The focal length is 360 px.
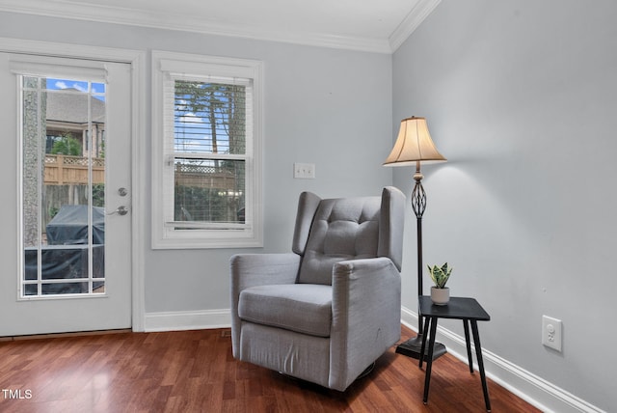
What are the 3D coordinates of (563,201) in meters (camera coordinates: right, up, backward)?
(1.00, 0.02, -1.43)

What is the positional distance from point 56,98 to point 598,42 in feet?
9.79

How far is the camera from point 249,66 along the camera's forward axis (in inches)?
107

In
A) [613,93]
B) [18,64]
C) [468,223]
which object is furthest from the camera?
[18,64]

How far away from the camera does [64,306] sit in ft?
8.07

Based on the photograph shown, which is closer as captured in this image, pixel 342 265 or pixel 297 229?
pixel 342 265

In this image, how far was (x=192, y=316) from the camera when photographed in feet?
8.59

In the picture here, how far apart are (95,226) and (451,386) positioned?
239 centimetres

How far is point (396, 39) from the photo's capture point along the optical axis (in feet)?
9.26

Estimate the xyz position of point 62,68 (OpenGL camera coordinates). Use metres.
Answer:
(-1.66, 0.93, -2.46)

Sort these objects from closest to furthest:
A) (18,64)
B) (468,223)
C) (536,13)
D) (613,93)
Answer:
(613,93), (536,13), (468,223), (18,64)

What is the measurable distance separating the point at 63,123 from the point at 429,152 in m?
2.39

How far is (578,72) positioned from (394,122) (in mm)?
1616

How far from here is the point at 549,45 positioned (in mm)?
1497

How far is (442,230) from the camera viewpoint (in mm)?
2250

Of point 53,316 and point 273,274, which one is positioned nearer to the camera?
point 273,274

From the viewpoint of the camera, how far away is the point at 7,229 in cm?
238

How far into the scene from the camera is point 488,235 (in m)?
1.84

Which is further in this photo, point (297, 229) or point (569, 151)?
point (297, 229)

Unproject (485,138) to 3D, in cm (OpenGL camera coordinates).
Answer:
(91, 35, -187)

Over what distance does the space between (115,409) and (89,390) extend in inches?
10.7

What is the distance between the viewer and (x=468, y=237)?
200cm

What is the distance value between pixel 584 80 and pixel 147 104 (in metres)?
2.50
